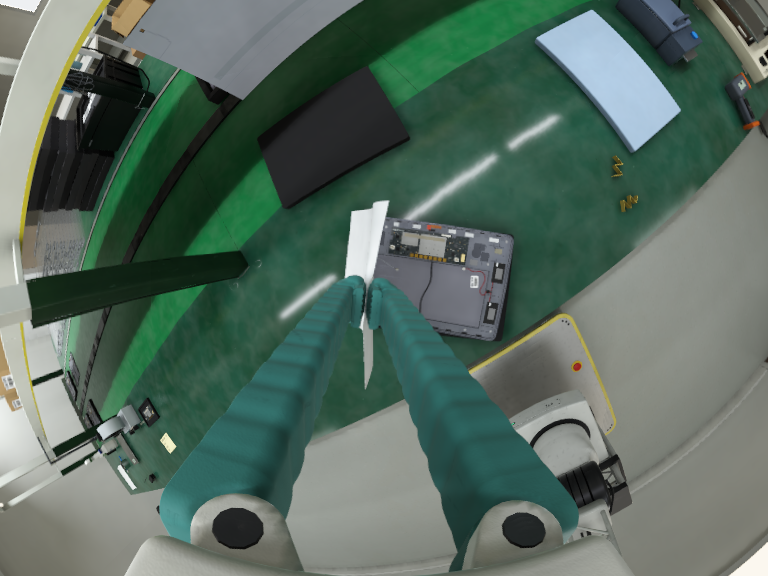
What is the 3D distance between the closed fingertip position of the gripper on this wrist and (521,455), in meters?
0.244

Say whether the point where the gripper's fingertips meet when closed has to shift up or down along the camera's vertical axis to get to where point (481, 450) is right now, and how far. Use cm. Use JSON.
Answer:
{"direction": "down", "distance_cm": 3.2}

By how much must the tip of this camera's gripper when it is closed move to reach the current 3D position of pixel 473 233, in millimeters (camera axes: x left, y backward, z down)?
(-176, -198, -109)

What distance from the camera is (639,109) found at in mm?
364

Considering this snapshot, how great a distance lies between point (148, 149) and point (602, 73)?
1308 mm

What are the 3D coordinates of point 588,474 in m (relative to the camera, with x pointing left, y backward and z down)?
(-0.473, -0.475, 0.432)

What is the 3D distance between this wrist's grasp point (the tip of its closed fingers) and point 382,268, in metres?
0.257

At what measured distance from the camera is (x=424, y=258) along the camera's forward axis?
528 mm

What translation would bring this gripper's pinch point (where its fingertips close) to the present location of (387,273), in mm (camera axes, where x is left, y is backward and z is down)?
(-25, -251, -40)

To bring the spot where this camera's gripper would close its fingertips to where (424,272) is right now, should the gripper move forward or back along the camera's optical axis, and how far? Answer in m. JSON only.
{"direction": "forward", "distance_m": 0.233}

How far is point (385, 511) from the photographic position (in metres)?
1.621

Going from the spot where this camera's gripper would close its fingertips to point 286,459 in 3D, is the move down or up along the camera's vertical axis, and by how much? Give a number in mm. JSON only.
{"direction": "down", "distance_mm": 33}

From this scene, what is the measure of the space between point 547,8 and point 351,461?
217.1cm

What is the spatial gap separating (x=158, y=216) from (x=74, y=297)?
0.608 m

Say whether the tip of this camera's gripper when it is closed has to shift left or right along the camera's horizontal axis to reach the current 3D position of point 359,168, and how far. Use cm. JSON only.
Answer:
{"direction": "left", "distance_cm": 3.0}

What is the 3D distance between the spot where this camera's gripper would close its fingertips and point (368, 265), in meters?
0.037

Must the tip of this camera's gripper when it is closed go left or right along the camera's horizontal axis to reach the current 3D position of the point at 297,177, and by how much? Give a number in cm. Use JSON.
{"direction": "left", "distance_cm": 16.2}

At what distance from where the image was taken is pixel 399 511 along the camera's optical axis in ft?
5.225

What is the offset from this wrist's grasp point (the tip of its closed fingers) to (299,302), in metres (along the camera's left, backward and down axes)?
(0.168, -0.334, 0.019)

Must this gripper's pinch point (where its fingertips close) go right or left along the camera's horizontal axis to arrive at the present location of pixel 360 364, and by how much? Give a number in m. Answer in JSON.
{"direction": "left", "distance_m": 0.032}
